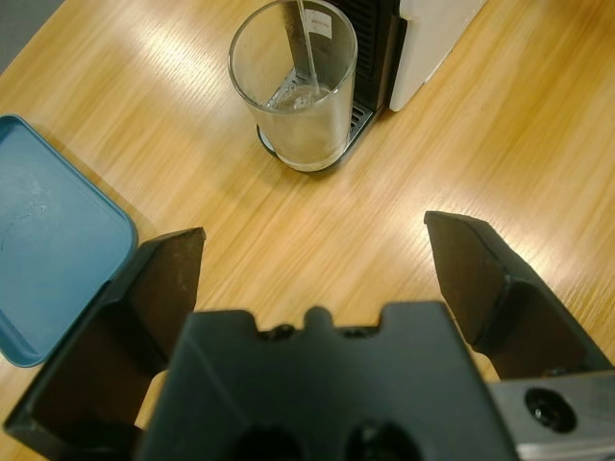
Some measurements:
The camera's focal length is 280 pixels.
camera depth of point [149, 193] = 10.7 in
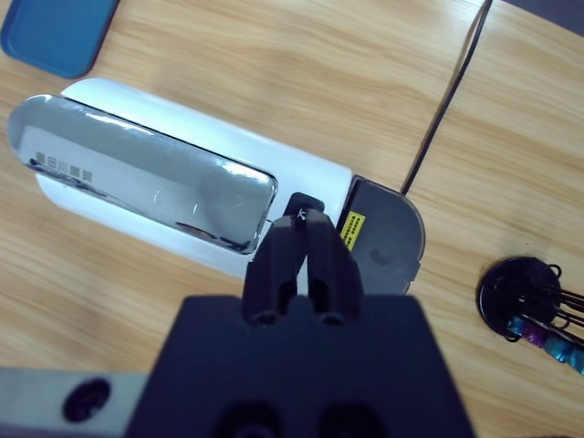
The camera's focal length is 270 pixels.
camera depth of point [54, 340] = 16.1 in
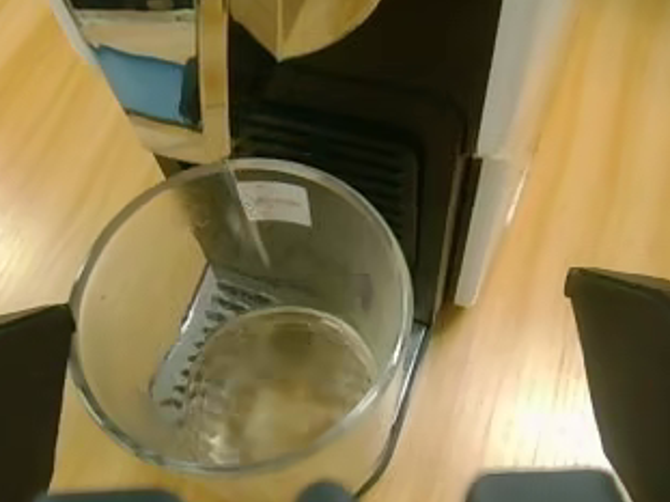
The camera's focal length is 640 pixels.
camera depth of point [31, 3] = 14.3 in
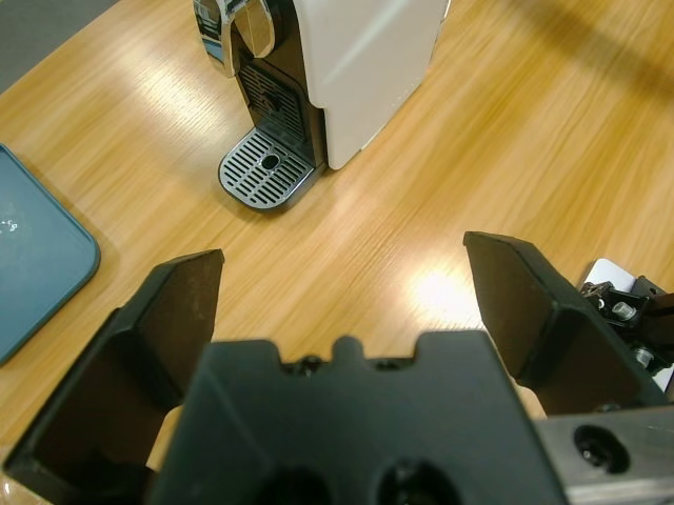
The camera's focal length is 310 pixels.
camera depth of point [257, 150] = 12.9 in
